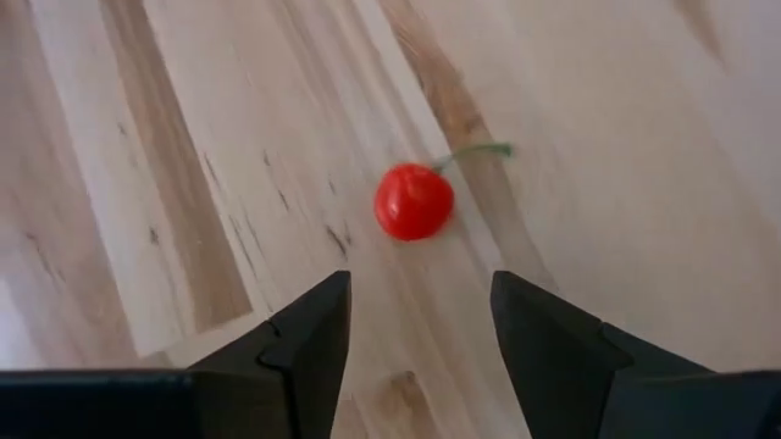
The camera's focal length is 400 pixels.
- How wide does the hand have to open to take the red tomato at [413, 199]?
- 2.5 cm
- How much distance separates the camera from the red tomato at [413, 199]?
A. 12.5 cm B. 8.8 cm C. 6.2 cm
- A
